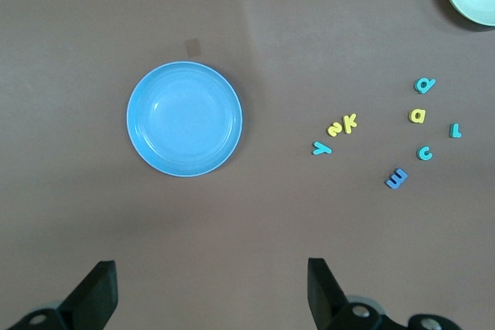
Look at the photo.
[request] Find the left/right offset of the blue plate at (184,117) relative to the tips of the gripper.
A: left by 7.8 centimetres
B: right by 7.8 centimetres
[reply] A
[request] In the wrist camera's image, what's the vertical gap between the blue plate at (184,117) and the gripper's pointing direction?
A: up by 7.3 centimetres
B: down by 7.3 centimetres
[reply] A
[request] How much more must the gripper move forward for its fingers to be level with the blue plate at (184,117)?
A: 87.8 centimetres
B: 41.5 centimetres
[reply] B
